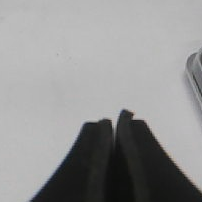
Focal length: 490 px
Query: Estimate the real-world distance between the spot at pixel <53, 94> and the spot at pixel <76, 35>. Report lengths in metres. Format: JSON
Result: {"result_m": 0.08}
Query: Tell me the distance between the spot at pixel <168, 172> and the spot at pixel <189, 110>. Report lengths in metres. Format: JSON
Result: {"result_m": 0.35}
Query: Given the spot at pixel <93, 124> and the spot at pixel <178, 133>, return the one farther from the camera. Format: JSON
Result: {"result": "spot at pixel <178, 133>"}
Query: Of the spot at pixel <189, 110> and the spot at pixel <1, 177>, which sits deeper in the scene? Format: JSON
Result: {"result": "spot at pixel <189, 110>"}
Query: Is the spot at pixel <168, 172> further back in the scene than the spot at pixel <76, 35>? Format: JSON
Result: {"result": false}
